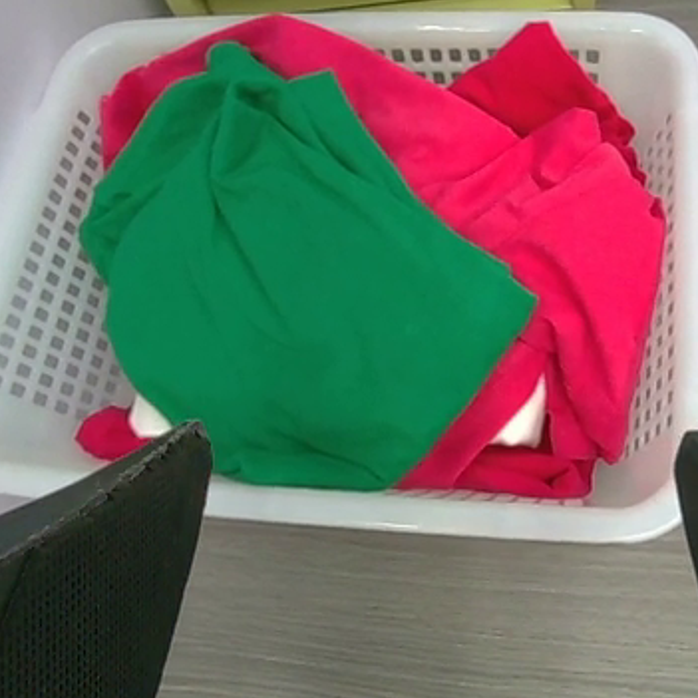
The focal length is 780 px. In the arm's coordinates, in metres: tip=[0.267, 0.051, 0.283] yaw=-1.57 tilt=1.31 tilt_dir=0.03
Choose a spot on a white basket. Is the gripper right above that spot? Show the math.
White basket: pixel (30, 366)
Spot straight below the gripper: (517, 603)
Gap right in the image ≈ -0.240 m
Gap up in the image ≈ 0.111 m
Image right, in the arm's axes = (cos(yaw), sin(yaw)) = (cos(-1.57), sin(-1.57)) = (0.001, -1.000)
Image up, in the arm's axes = (-sin(yaw), cos(yaw)) = (1.000, 0.001)
Move = gap right × image right + gap up × image up = -0.240 × (0.001, -1.000) + 0.111 × (1.000, 0.001) = (0.111, 0.240) m
New position = tip + move = (0.267, 0.051) + (0.111, 0.240) = (0.378, 0.291) m
Length of the move = √(0.111² + 0.240²) = 0.264 m
Lined up (within 0.02 m)? 0.264 ≥ 0.02, so no
